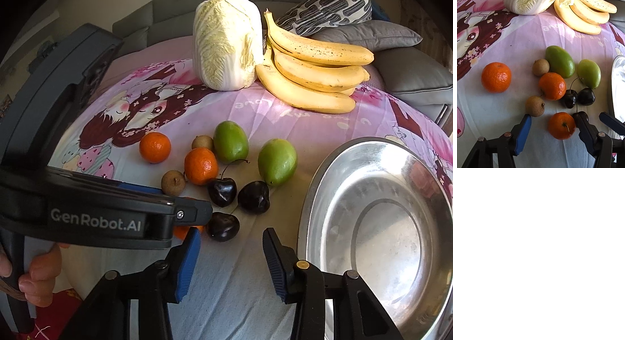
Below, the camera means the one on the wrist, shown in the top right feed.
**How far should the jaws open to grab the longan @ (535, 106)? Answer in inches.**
0.9in

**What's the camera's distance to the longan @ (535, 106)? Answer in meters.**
0.109m

